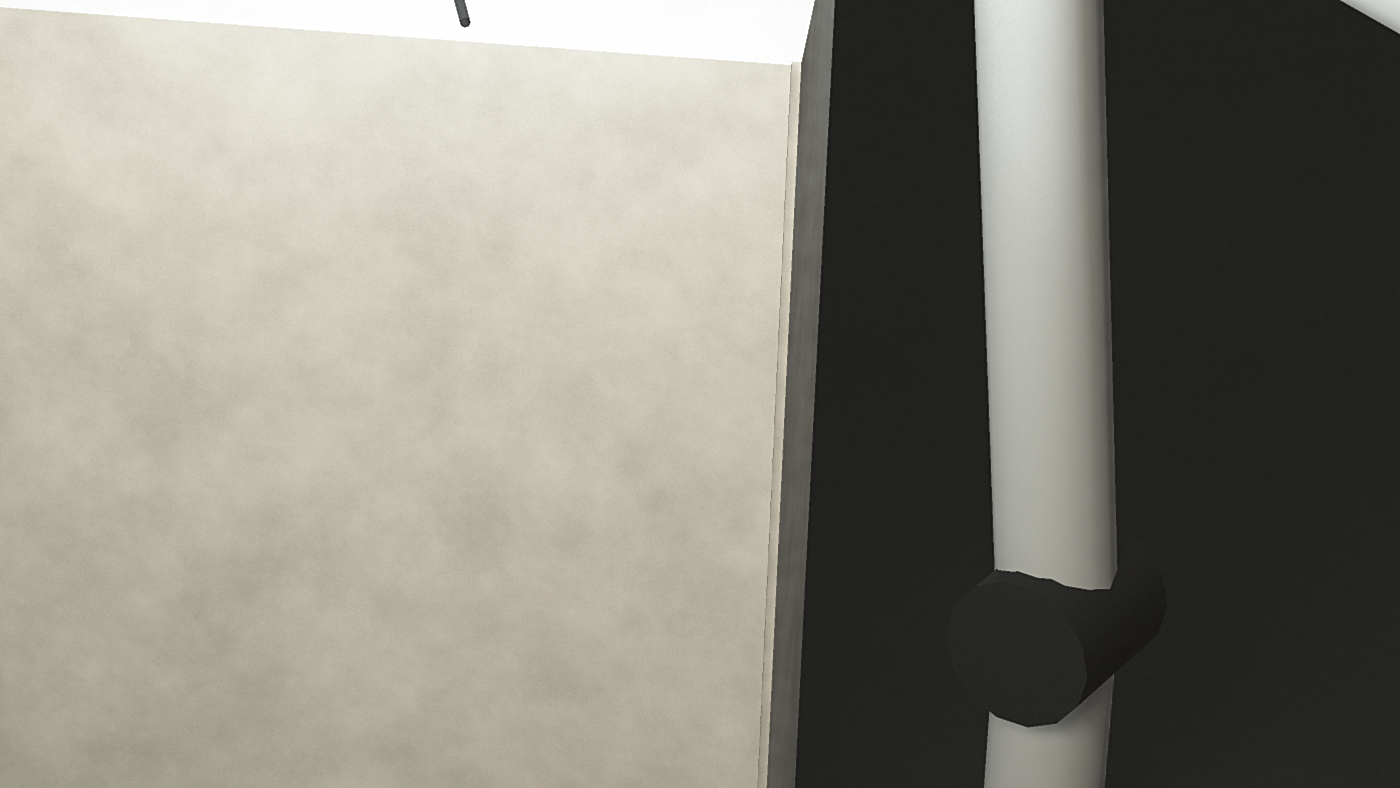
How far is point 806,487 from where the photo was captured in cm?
285.1

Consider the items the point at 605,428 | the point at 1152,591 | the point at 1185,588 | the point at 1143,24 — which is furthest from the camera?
the point at 1143,24

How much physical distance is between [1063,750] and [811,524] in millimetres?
532

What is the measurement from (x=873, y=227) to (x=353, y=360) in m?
1.27

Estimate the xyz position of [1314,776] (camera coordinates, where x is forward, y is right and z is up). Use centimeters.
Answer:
(311.1, 39.1, -24.3)

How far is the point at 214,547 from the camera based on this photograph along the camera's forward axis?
2.65 metres

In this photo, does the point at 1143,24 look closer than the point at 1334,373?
No

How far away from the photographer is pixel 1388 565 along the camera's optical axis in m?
3.36

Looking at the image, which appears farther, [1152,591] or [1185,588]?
[1185,588]

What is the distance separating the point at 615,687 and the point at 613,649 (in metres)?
0.02

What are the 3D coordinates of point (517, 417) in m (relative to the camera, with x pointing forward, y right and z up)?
(2.590, -0.097, -0.012)

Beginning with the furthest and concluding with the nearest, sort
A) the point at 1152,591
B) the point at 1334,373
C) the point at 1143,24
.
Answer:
1. the point at 1143,24
2. the point at 1334,373
3. the point at 1152,591

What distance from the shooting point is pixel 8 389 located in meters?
2.61

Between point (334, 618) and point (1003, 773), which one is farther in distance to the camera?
point (1003, 773)

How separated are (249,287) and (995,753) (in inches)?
23.46

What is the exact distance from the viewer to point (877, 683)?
319.5 cm

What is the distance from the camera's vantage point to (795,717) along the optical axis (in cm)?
293.0

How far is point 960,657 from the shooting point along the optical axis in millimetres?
2867

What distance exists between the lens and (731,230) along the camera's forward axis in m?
2.53

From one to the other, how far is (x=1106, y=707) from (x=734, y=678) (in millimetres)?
328

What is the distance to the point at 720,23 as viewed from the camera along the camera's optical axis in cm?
252.5

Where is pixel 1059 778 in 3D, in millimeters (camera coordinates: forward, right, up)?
(2891, 212, -227)

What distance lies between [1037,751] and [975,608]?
101mm
